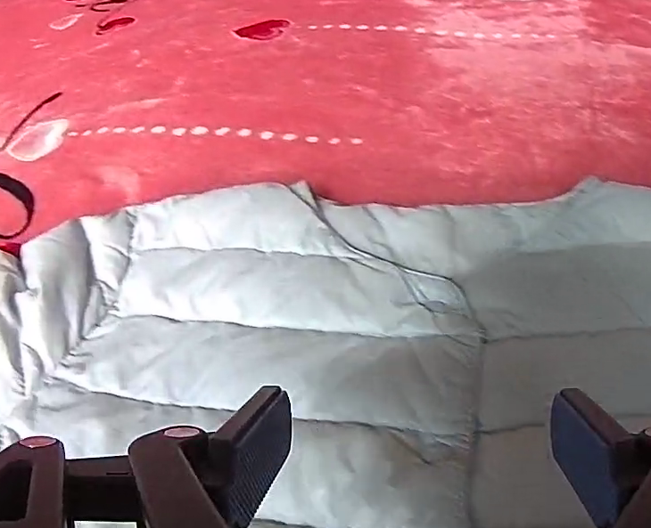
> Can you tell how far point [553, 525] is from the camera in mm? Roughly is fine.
About 188 mm
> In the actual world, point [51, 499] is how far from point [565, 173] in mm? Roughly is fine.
About 338 mm
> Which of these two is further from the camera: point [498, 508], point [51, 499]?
Point [498, 508]
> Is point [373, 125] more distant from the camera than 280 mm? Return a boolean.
True
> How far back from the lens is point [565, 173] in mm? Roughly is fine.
About 358 mm
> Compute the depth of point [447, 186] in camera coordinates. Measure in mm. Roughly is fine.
About 360 mm
